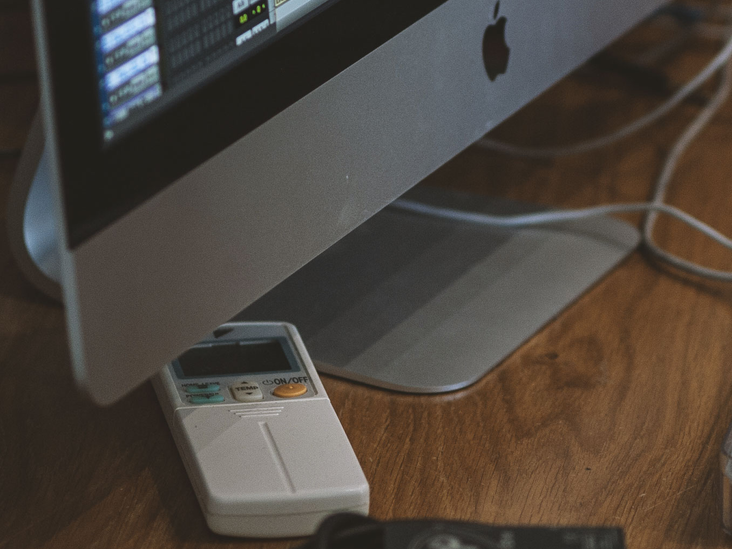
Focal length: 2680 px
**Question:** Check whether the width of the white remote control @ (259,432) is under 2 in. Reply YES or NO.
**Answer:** NO.

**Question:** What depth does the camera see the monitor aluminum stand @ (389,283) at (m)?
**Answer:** 1.167 m.

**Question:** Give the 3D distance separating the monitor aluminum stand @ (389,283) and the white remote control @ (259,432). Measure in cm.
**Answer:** 12.6 cm.

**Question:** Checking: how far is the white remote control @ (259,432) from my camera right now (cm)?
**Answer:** 105.7 cm.

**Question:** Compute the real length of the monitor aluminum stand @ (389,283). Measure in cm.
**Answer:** 25.5 cm.

